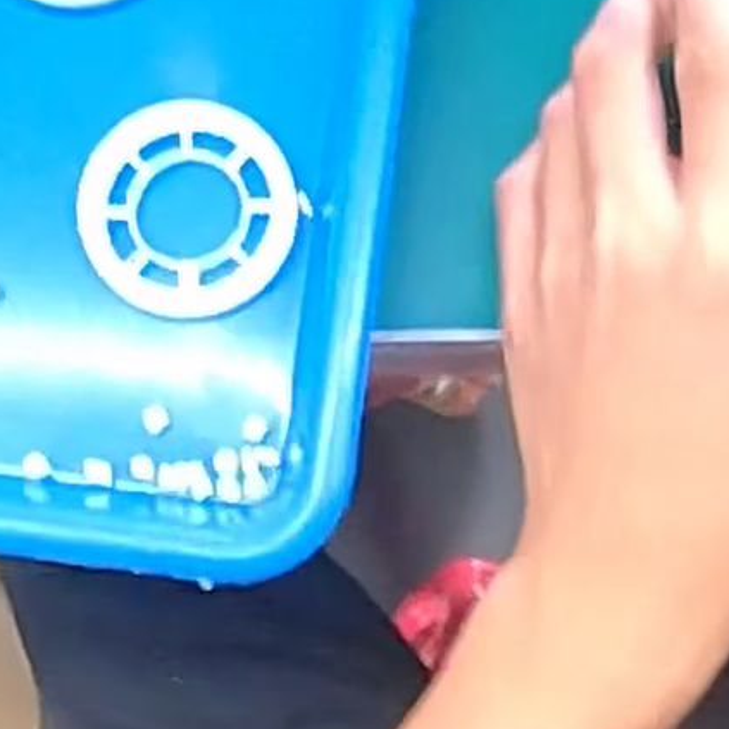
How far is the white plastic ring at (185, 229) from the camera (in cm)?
34.7
